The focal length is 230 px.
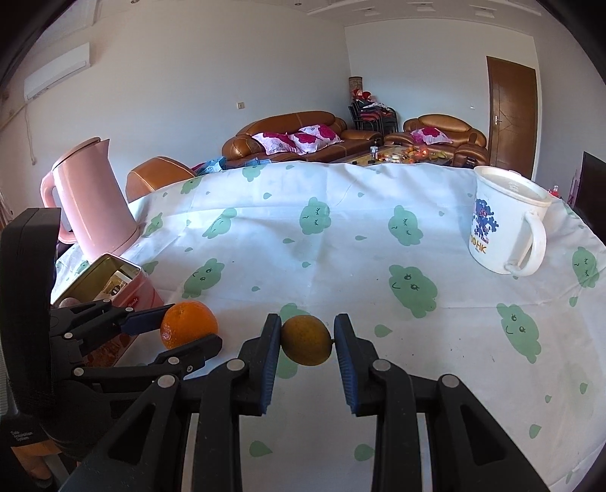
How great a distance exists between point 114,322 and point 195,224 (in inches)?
10.03

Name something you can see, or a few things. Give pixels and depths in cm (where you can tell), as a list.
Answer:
- smaller yellowish-orange citrus fruit (307, 340): 10.6 cm
- pink kettle (91, 201)

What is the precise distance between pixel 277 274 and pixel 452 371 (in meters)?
0.18

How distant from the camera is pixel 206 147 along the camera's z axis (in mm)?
2243

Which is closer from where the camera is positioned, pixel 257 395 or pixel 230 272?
pixel 257 395

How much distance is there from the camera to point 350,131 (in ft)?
9.87

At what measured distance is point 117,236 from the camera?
0.32 metres

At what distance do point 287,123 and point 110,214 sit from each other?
2.84 m

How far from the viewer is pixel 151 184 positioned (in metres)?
1.06

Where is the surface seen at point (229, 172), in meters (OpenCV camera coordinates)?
(-0.134, -0.155, 0.373)

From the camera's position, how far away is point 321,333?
109 millimetres

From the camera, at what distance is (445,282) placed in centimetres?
19.2

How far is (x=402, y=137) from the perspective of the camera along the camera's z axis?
8.873 ft

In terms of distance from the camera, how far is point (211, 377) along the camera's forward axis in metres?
0.07

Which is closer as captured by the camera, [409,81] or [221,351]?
[221,351]

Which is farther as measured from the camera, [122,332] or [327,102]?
[327,102]

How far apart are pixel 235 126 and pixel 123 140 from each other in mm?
1361

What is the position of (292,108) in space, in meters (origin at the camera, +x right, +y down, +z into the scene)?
(-0.197, -2.199, 2.836)
